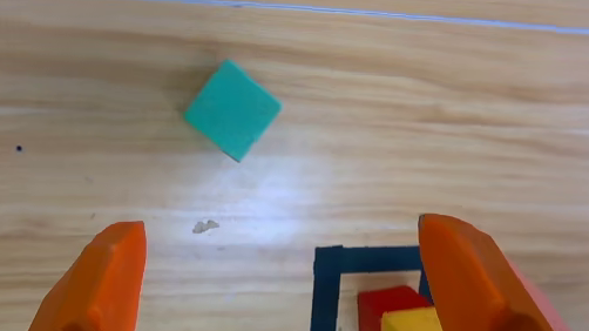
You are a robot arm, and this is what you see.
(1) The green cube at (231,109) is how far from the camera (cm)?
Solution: 25.0 cm.
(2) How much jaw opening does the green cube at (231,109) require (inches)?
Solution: 1.6 in.
